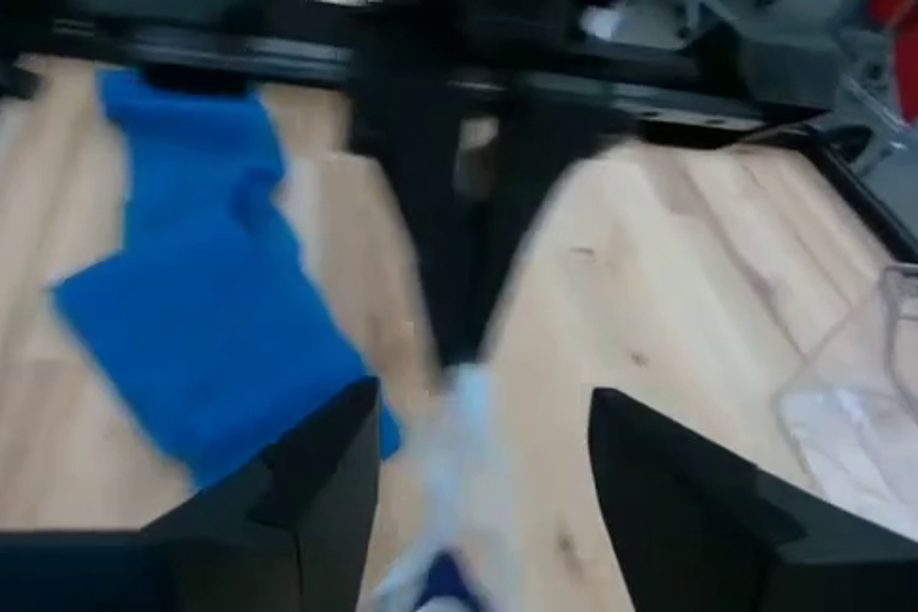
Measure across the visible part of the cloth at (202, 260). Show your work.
True size ~ 12.8 cm
Endpoints: (63, 315), (289, 227)
Apparent size = sqrt((289 - 63)**2 + (315 - 227)**2) = 243 px
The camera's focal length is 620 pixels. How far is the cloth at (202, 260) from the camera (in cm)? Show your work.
Distance from the camera = focal length * true size / apparent size = 620 * 12.8 / 243 = 32.7 cm
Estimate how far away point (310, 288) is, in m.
0.351
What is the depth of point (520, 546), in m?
0.294
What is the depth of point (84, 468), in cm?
26.7
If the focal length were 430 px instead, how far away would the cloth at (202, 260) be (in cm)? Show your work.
Distance from the camera = focal length * true size / apparent size = 430 * 12.8 / 243 = 22.7 cm
